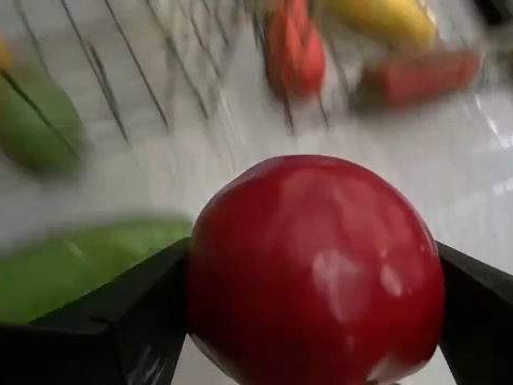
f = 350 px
In the image, the sideways direction toward the small green oval fruit seen at (36,126) for the gripper is left.
Of the two objects the cucumber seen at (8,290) and the tomato seen at (316,278), the closer one to the fingertips is the tomato.
The answer for where the small green oval fruit seen at (36,126) is vertically in the image relative to the cucumber is up.
